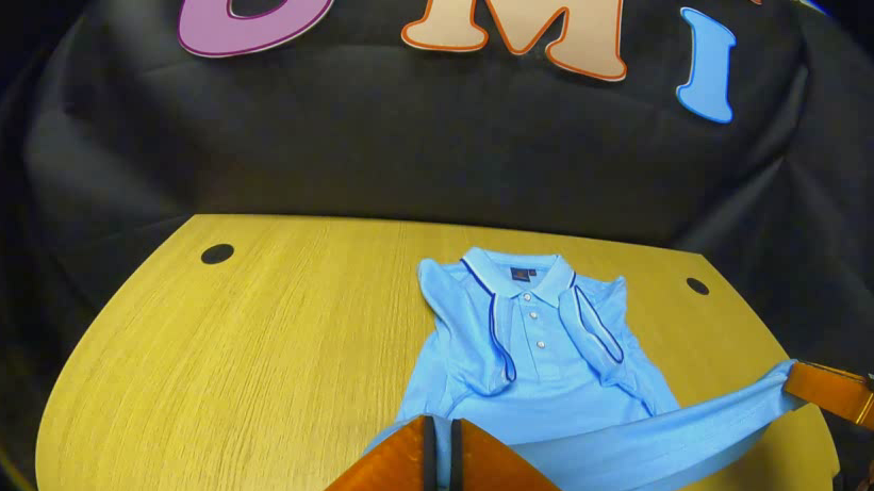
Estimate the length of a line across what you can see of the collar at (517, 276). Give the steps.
Real span ≈ 14.1 cm
Endpoints: (471, 272), (574, 282)
Span in the image = √((574 - 471)² + (282 - 272)²) = 103 px
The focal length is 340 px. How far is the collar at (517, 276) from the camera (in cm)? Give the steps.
Distance = focal length × real span / span in the image = 340 × 14.1 / 103 = 46.5 cm
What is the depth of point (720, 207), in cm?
53.5
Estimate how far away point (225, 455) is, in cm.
20.4
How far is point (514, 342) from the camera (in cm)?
35.0
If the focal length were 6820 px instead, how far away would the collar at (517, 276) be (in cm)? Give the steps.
Distance = focal length × real span / span in the image = 6820 × 14.1 / 103 = 933.6 cm
